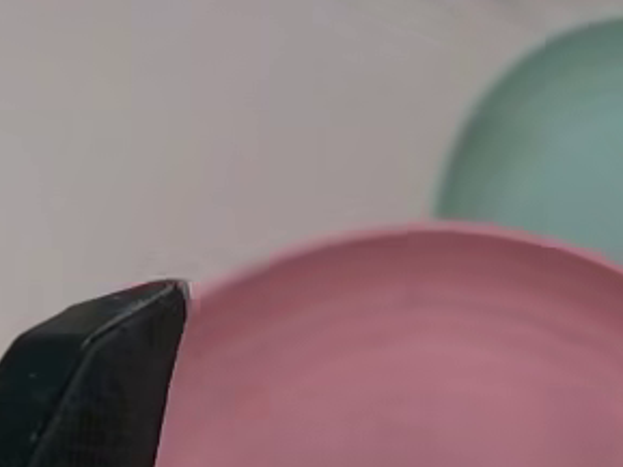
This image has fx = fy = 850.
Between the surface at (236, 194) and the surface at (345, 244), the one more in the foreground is the surface at (345, 244).
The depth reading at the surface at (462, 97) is 10.8 inches.
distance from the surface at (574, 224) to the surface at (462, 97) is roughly 2.2 inches
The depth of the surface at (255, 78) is 10.4 inches.
